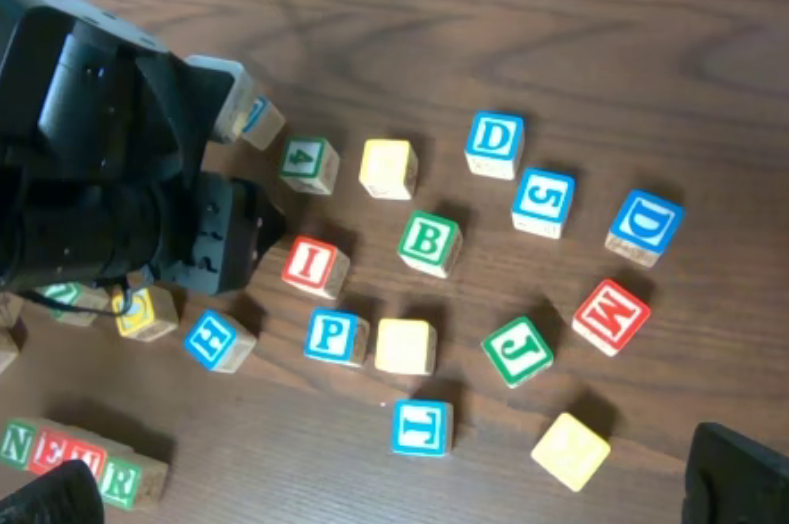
**Question:** How far off is the block located at <650, 218> from whoever took this picture? Tell me briefly.
**Answer:** The depth is 12.6 inches.

**Question:** Could you tell me whether the yellow cube located at <570, 451> would fit into a gap 0.71 inches wide?
**Answer:** No

**Question:** What distance is the yellow cube located at <570, 451> from the camera at? Tell me briefly.
**Answer:** It's roughly 12.0 inches from the lens.

